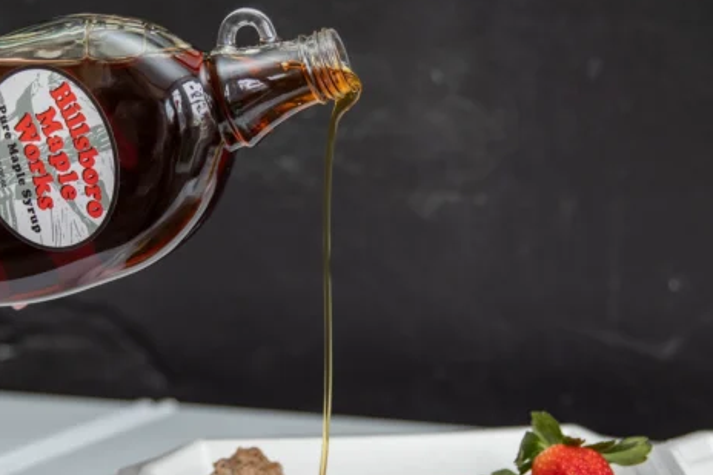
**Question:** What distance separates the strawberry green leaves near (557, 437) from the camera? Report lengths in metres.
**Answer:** ~0.821 m.

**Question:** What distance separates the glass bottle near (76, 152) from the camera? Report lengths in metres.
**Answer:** ~0.700 m.

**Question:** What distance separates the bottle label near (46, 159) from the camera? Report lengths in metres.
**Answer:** ~0.698 m.

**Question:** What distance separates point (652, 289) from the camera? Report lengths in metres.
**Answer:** ~1.099 m.

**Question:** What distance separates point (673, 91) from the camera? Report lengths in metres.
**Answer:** ~1.071 m.

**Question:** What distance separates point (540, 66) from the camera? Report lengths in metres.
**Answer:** ~1.091 m.

